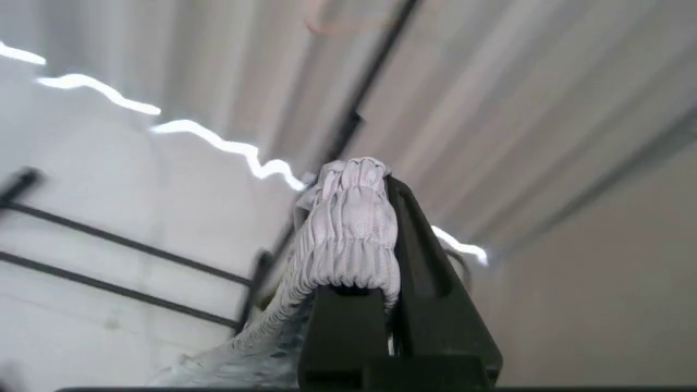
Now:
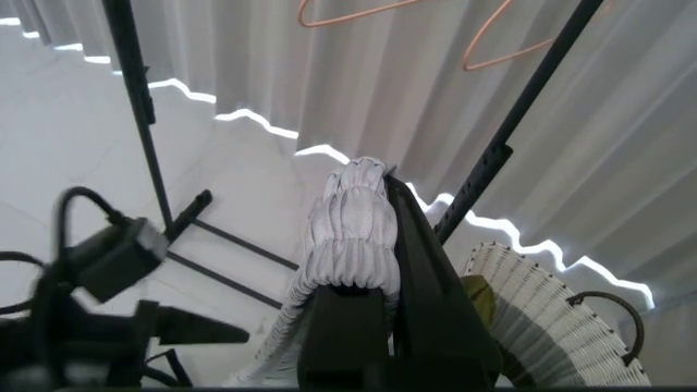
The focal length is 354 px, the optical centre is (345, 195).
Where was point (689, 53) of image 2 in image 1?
[503, 54]
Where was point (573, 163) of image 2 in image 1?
[424, 144]
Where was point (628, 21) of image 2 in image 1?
[462, 20]
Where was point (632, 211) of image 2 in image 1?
[468, 185]
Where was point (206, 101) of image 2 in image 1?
[26, 61]
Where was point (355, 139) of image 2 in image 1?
[224, 116]
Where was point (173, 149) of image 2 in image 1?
out of view
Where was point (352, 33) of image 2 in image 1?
out of view
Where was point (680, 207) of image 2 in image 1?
[500, 180]
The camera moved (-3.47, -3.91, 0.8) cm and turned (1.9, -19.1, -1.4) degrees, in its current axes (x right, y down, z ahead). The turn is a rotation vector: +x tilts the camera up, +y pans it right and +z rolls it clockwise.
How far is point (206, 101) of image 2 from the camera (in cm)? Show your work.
Same point in image 1: (26, 61)
Lens distortion: small
Without the rotation = (26, 61) rotated by (-1.9, 19.1, 1.4) degrees = (200, 94)
Parallax in y = 94 - 101 = -7 px, too small to triangulate
Depth by eye ≈ 165.6 cm
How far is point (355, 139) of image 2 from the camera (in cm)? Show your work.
Same point in image 1: (224, 116)
Lens distortion: small
Without the rotation = (224, 116) rotated by (-1.9, 19.1, 1.4) degrees = (348, 131)
Parallax in y = 131 - 139 = -8 px, too small to triangulate
Depth by eye ≈ 151.3 cm
